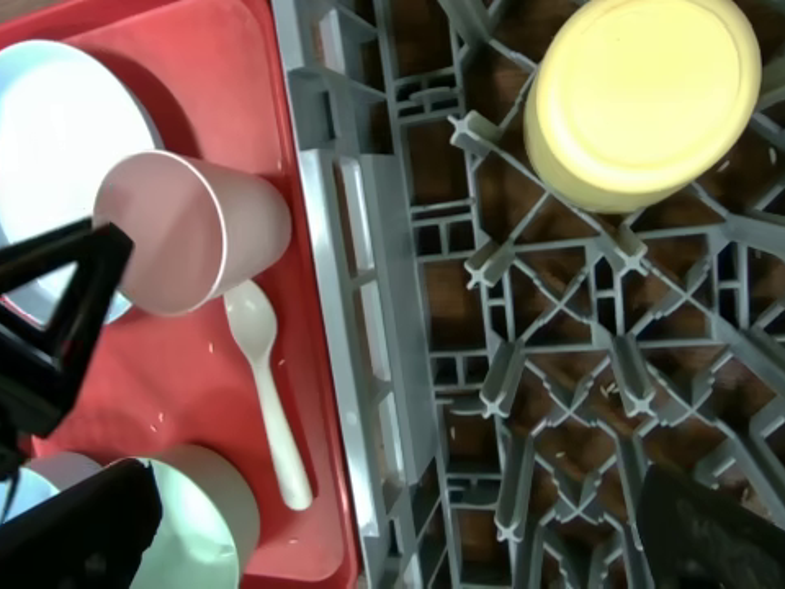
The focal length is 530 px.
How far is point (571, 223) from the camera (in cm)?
25.6
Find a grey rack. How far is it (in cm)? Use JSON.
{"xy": [406, 382], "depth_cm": 25.8}
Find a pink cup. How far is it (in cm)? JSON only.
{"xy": [188, 226], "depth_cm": 26.6}
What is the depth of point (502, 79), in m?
0.256
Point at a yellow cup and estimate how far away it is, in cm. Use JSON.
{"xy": [643, 98], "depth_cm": 14.2}
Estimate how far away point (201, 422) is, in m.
0.361
